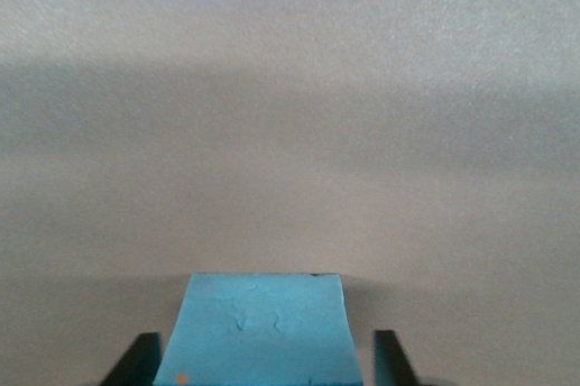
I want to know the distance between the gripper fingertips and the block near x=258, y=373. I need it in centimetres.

About 4.7 centimetres.

